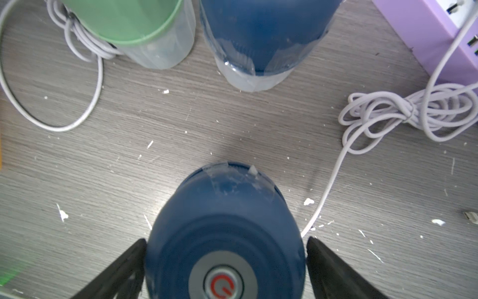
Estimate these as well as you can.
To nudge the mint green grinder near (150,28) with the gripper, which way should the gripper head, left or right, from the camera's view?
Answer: Left
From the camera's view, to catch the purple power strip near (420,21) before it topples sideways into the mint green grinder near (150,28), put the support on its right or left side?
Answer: Left
